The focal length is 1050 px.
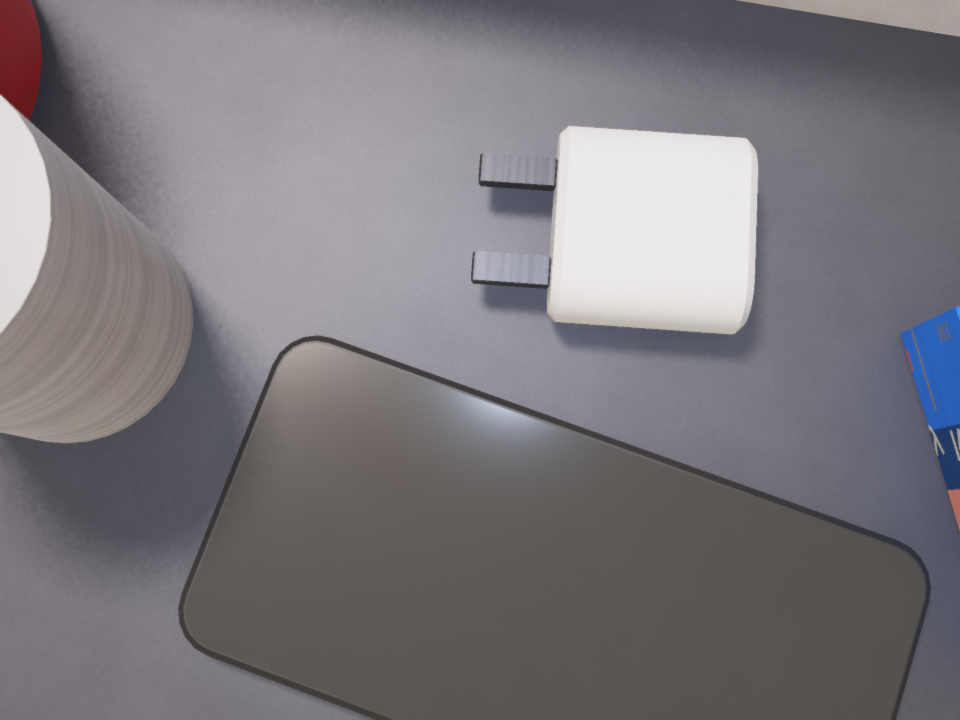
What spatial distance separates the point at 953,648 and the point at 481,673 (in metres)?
0.100

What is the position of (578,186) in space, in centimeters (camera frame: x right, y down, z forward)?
(2.0, -3.6, 21.7)

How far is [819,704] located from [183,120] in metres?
0.188

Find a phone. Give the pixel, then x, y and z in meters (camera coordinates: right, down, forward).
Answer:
(529, 566), at (0.010, 0.043, 0.216)

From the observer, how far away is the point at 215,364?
0.760ft

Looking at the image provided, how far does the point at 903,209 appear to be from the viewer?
237 millimetres

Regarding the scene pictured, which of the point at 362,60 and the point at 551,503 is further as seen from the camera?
the point at 362,60

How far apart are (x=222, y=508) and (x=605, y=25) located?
140 mm

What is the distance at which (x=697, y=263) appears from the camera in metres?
0.214

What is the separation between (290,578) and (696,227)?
0.363 ft

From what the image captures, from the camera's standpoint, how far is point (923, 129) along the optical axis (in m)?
0.240

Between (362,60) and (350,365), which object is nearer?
(350,365)

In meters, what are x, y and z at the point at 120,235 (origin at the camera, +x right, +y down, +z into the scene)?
(-0.065, -0.023, 0.189)

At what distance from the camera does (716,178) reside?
0.712ft

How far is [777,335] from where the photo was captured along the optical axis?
0.232 metres

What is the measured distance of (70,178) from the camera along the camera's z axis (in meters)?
0.170

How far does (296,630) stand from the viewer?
0.214 meters
